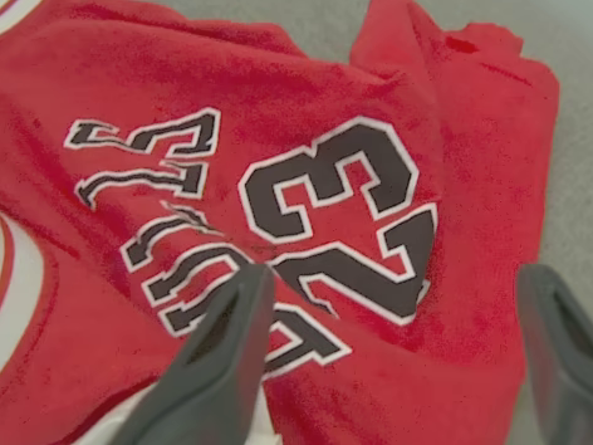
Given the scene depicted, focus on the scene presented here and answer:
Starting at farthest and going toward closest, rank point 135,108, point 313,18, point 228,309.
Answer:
point 313,18, point 135,108, point 228,309

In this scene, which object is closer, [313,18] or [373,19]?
[373,19]

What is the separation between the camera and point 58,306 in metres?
0.241

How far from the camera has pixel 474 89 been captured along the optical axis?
0.326 meters

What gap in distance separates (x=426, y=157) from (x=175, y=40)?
137mm

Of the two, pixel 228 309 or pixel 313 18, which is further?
pixel 313 18

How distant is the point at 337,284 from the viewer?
263 mm

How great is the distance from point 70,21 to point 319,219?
165 millimetres

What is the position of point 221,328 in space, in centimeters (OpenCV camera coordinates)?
(-1.1, 1.6, 9.5)

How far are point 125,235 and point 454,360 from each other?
146mm

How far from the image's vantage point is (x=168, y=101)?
31.7 cm

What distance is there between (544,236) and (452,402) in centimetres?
12.4

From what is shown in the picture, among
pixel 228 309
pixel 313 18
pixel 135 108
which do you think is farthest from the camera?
pixel 313 18

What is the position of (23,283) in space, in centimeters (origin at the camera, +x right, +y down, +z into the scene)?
(-9.9, 2.3, 23.9)

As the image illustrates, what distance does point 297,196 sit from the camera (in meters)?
0.288

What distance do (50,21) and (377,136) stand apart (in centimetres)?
18.2

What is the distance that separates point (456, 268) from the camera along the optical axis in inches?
10.63

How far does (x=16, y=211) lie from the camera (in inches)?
10.88

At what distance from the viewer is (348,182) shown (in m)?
0.279

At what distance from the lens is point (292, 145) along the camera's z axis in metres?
0.294

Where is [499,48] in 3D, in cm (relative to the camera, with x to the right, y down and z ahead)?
(11.5, -9.9, 33.9)

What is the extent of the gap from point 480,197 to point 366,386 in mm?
124
